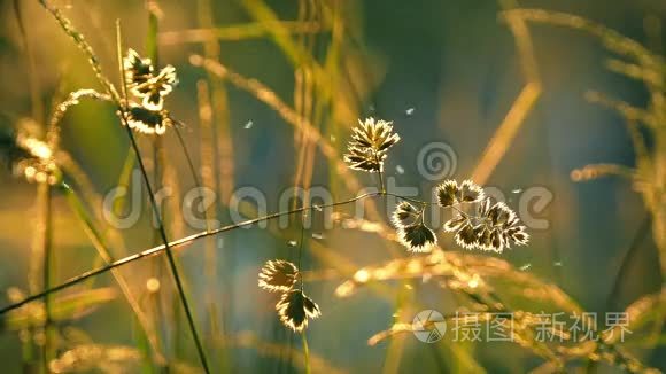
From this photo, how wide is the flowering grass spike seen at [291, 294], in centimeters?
0.8 cm
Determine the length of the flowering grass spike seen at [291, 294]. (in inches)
0.7 in
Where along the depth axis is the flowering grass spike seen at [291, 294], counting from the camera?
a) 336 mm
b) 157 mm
a) 336 mm
